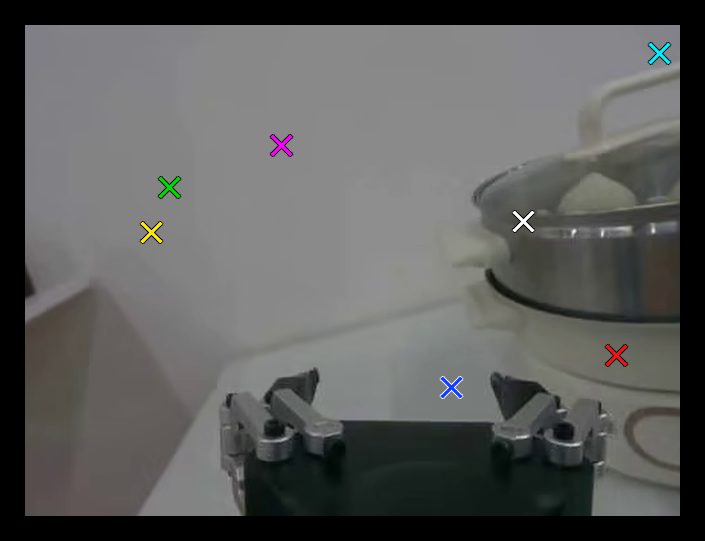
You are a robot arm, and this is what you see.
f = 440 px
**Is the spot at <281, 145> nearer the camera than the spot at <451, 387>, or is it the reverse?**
The spot at <451, 387>

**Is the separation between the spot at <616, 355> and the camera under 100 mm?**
No

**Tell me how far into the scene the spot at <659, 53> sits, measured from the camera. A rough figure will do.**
Approximately 565 mm

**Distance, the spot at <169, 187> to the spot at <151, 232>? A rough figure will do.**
Approximately 80 mm

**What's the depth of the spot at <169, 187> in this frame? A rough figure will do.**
Approximately 686 mm

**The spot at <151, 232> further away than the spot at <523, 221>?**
Yes

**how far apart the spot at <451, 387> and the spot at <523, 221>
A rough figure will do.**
Approximately 276 mm

